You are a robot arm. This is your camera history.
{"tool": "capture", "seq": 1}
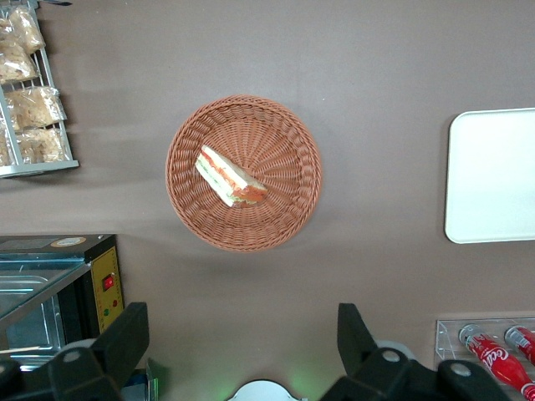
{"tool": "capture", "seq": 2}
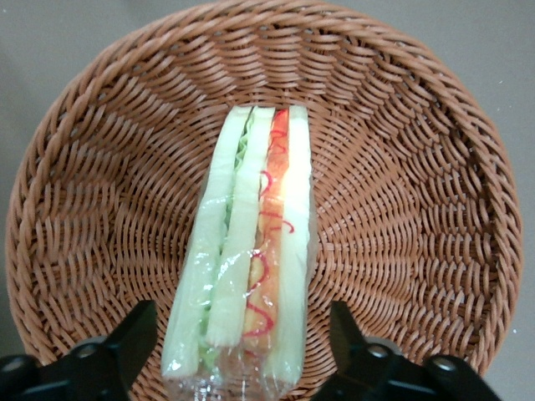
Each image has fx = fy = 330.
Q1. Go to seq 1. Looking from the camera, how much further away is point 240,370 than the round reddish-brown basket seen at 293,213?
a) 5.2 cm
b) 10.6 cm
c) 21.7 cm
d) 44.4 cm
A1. b

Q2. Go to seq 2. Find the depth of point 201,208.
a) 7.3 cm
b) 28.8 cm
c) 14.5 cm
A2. c

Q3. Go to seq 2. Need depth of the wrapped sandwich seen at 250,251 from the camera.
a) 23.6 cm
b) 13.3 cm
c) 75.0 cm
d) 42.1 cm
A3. b

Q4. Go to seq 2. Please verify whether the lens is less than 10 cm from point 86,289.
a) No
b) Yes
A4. a

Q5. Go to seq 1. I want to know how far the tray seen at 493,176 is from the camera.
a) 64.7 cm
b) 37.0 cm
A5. a

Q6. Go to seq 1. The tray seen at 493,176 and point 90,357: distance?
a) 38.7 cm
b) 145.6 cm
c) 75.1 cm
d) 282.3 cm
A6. c

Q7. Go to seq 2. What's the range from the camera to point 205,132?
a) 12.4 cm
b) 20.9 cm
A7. b

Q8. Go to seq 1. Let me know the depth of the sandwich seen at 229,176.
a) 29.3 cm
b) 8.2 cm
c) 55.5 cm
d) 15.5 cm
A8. c

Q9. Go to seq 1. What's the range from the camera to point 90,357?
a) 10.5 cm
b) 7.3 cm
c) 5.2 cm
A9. a

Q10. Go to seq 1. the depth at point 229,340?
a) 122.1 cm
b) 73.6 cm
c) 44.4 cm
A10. b

